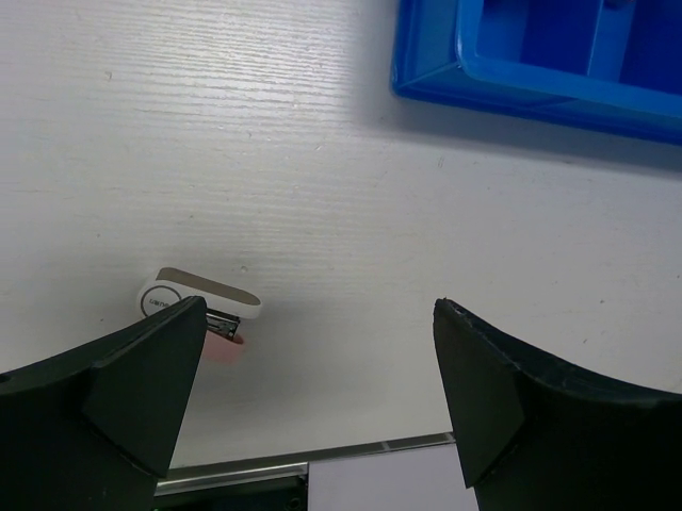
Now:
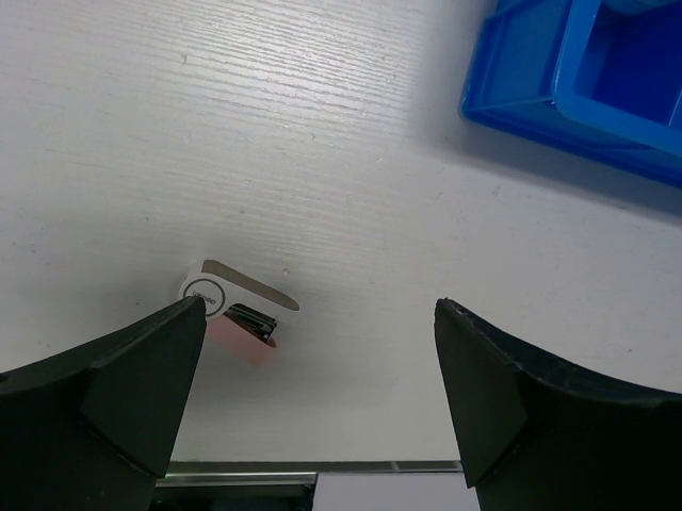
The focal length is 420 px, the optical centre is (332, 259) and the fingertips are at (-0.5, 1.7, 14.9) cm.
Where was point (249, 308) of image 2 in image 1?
[209, 309]
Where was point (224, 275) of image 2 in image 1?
[181, 280]
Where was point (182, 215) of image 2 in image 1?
[132, 228]
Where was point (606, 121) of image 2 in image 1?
[516, 78]
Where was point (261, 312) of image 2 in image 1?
[222, 311]
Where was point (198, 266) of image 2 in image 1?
[155, 275]
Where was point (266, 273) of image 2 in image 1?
[225, 273]
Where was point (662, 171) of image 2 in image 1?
[598, 121]
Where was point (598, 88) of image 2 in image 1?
[519, 50]
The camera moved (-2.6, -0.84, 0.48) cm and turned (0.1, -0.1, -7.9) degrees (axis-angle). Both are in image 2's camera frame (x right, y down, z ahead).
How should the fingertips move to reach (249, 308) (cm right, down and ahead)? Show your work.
In image 1: (209, 309)
Lens distortion: small
Corrected for the turn = (209, 309) rotated by (-0.1, 0.1, 7.9) degrees = (204, 292)
Shift in x = 204 − 249 = -45 px
Pixels from centre = 204 − 332 = -128 px
Depth = (focal length × move right − pixels from centre × move ahead) / shift = (420 × (-2.6) − (-128) × 0.48) / (-45) = (-1092 − (-61.44)) / (-45) = -1030.56 / (-45) = 22.9 cm
Right of the camera = (x − centre x) × depth / focal length = (249 − 332) × 22.9 / 420 = -4.5 cm
Down from the camera = (y − centre y) × depth / focal length = (308 − 259) × 22.9 / 420 = 2.7 cm
Offset = (right, down, depth) − fingertips = (-4.5, 2.7, 22.9) − (-0.5, 1.7, 14.9) = (-4.0, 1.0, 8.0) cm
Would closing now pinch that exact spot? no
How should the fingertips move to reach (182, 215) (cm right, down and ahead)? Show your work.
In image 1: (132, 228)
Lens distortion: small
Corrected for the turn = (132, 228) rotated by (-0.1, 0.1, 7.9) degrees = (139, 202)
Shift in x = 139 − 182 = -43 px
Pixels from centre = 139 − 332 = -193 px
Depth = (focal length × move right − pixels from centre × move ahead) / shift = (420 × (-2.6) − (-193) × 0.48) / (-43) = (-1092 − (-92.64)) / (-43) = -999.36 / (-43) = 23.2 cm
Right of the camera = (x − centre x) × depth / focal length = (182 − 332) × 23.2 / 420 = -8.3 cm
Down from the camera = (y − centre y) × depth / focal length = (215 − 259) × 23.2 / 420 = -2.4 cm
Offset = (right, down, depth) − fingertips = (-8.3, -2.4, 23.2) − (-0.5, 1.7, 14.9) = (-7.8, -4.1, 8.3) cm
Would closing now pinch that exact spot? no
